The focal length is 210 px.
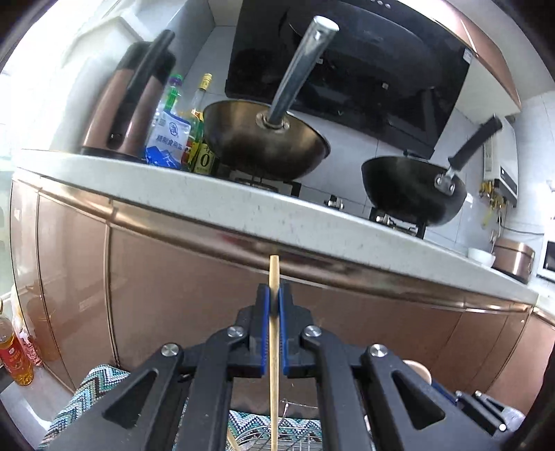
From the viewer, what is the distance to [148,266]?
0.746 feet

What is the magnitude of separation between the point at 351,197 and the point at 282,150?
18.67 inches

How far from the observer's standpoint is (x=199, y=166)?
0.672 meters

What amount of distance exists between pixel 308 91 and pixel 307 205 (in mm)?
669

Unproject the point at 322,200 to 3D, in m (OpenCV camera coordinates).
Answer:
(0.179, -0.126, 0.789)

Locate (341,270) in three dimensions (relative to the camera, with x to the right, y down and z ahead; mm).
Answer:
(74, 40, 225)

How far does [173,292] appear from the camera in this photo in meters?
0.232

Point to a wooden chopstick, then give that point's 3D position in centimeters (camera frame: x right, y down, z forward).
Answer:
[274, 347], at (0.0, 6.9, 11.7)

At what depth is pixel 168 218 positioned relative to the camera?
0.715 ft

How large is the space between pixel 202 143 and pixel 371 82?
635 mm

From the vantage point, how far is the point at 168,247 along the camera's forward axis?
223 millimetres

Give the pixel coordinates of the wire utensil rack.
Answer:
(295, 431)

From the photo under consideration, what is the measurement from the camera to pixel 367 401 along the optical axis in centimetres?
5.2

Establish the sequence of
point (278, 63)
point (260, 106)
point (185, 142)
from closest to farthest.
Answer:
1. point (260, 106)
2. point (185, 142)
3. point (278, 63)

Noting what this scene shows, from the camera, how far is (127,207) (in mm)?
217

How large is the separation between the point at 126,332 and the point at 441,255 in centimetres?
46.8

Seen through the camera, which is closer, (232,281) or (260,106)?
(232,281)

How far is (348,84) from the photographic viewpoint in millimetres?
598

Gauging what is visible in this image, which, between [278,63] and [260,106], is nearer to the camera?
[260,106]
